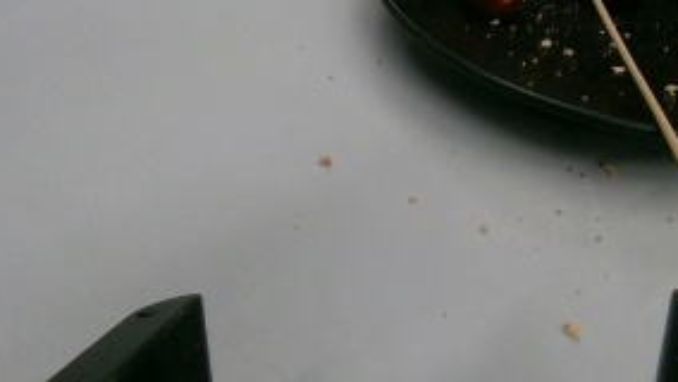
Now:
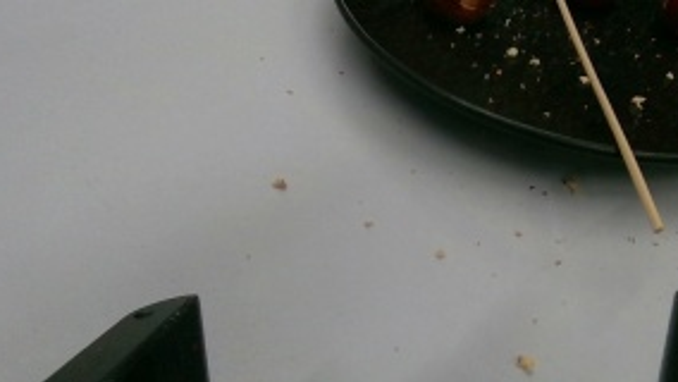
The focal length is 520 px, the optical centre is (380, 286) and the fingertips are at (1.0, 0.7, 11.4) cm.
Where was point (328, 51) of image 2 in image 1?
[366, 41]
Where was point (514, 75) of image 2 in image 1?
[549, 64]
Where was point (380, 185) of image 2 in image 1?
[422, 164]
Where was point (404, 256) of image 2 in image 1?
[448, 230]
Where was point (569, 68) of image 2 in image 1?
[602, 59]
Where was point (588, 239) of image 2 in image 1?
[627, 218]
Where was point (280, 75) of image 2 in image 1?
[320, 62]
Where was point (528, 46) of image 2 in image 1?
[561, 38]
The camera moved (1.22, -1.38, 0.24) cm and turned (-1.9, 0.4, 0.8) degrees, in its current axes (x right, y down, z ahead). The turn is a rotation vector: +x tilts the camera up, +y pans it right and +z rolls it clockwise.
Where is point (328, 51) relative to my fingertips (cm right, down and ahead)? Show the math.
Match in image 1: (366, 41)
Lens distortion: small
Corrected for the turn = (366, 41) rotated by (1.9, -0.4, -0.8) degrees = (359, 20)
Disparity in x = 359 - 328 = 31 px
Pixels from centre = 359 - 380 = -21 px
Depth = (focal length × move right - pixels from centre × move ahead) / disparity = (520 × 1.22 - (-21) × 0.24) / 31 = (634.4 - (-5.04)) / 31 = 639.44 / 31 = 20.6 cm
Right of the camera = (x - centre x) × depth / focal length = (328 - 380) × 20.6 / 520 = -2.1 cm
Down from the camera = (y - centre y) × depth / focal length = (51 - 286) × 20.6 / 520 = -9.3 cm
Offset = (right, down, depth) - fingertips = (-2.1, -9.3, 20.6) - (1.0, 0.7, 11.4) = (-3.1, -10.0, 9.2) cm
If I closed now, would that point be between the fingertips? no
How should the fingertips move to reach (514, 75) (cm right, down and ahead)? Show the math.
Match in image 1: (549, 64)
Lens distortion: small
Corrected for the turn = (549, 64) rotated by (1.9, -0.4, -0.8) degrees = (544, 41)
Disparity in y = 41 - 75 = -34 px
Pixels from centre = 41 - 286 = -245 px
Depth = (focal length × move down - pixels from centre × move ahead) / disparity = (520 × (-1.38) - (-245) × 0.24) / (-34) = (-717.6 - (-58.8)) / (-34) = -658.8 / (-34) = 19.4 cm
Right of the camera = (x - centre x) × depth / focal length = (514 - 380) × 19.4 / 520 = 5.0 cm
Down from the camera = (y - centre y) × depth / focal length = (75 - 286) × 19.4 / 520 = -7.9 cm
Offset = (right, down, depth) - fingertips = (5.0, -7.9, 19.4) - (1.0, 0.7, 11.4) = (4.0, -8.6, 8.0) cm
If I closed now, would that point be between the fingertips? no
